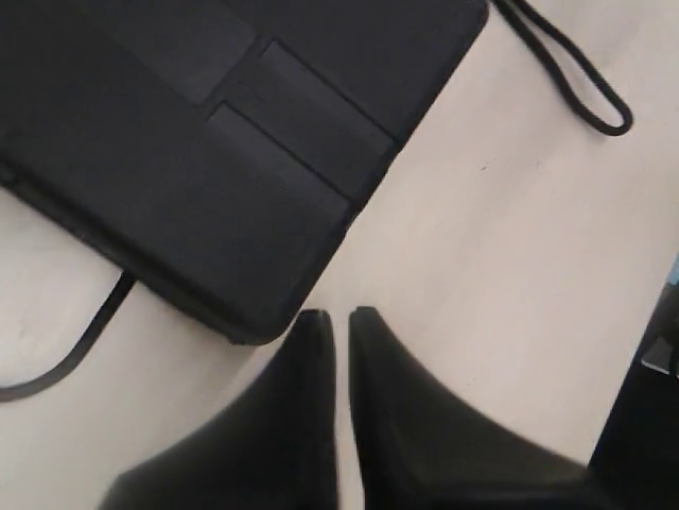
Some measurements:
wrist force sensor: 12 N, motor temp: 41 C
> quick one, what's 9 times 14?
9 times 14 is 126.
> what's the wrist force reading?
The wrist force sensor reads 12 N.
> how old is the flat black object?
Can't tell from a photo.
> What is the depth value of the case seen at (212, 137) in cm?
21.1 cm
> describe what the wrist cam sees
A flat black object with rounded corners and rectangular panels fills the upper left, with a black cord at lower left and a thin black loop at upper right. Two dark gripper fingers reach in from the bottom over a pale surface. The right edge shows a dark area with a bit of blue.
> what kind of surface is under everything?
It's a plain, pale off-white or beige surface.
